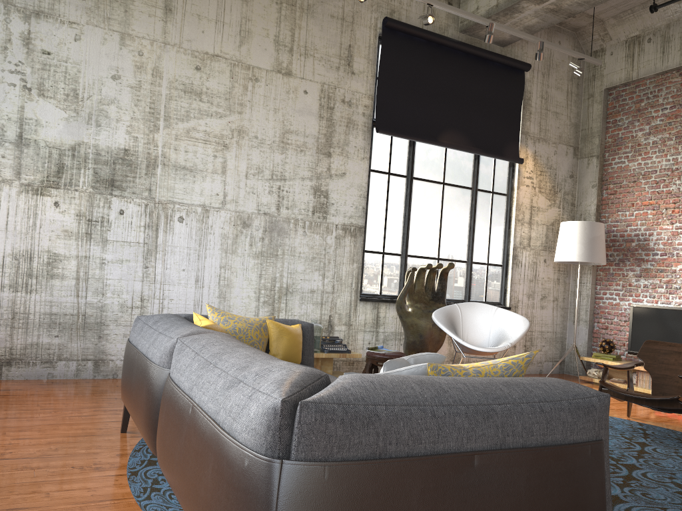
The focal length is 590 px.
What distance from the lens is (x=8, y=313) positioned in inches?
219

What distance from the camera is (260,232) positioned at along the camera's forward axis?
6.73 metres

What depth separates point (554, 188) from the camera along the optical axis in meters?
8.95

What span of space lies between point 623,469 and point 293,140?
478cm

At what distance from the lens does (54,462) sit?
334 cm

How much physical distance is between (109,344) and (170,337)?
3378mm

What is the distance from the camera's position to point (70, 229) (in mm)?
5795

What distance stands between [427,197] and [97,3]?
4.47 m

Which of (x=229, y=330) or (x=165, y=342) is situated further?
(x=229, y=330)

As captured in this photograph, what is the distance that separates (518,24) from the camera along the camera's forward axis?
7.65 m

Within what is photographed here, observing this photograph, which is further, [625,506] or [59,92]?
[59,92]

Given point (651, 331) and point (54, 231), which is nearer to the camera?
point (54, 231)

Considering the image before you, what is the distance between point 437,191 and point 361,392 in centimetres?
665

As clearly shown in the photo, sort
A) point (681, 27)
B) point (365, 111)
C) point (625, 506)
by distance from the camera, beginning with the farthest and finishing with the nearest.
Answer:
point (681, 27) → point (365, 111) → point (625, 506)

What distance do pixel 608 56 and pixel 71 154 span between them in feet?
25.0

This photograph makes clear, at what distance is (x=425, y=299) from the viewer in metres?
7.28

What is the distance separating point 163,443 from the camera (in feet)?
8.02

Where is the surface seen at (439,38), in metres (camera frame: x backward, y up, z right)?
(-7.70, 3.08, 1.29)

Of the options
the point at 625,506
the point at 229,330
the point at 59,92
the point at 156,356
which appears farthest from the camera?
the point at 59,92

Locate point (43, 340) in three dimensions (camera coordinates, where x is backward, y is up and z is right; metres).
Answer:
(-5.70, -0.64, -2.87)

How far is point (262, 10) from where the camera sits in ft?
21.9

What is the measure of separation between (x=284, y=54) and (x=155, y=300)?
10.4 feet

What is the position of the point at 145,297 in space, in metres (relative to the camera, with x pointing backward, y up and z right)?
(-6.14, -0.24, -2.03)
